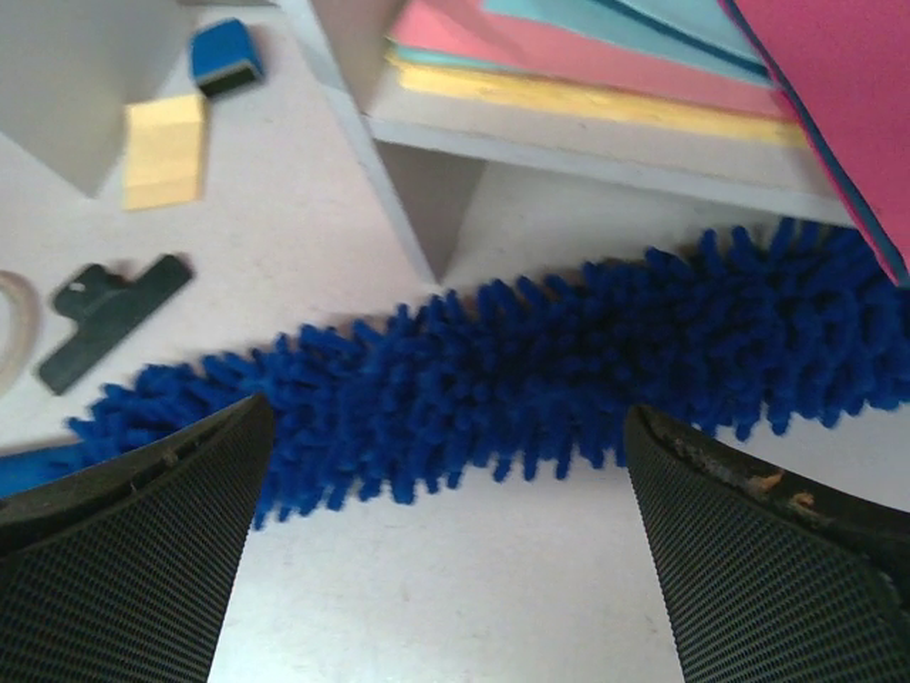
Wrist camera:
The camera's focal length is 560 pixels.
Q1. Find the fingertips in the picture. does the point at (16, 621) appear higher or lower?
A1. The point at (16, 621) is lower in the picture.

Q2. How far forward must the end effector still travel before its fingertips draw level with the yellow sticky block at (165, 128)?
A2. About 25.6 cm.

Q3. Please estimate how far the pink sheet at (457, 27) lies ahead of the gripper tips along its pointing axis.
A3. The pink sheet at (457, 27) is 10.5 cm ahead.

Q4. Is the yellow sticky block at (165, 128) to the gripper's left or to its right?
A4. The answer is left.

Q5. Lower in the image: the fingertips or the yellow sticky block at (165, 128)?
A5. The fingertips are lower in the image.

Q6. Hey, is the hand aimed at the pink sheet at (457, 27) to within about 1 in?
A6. No.

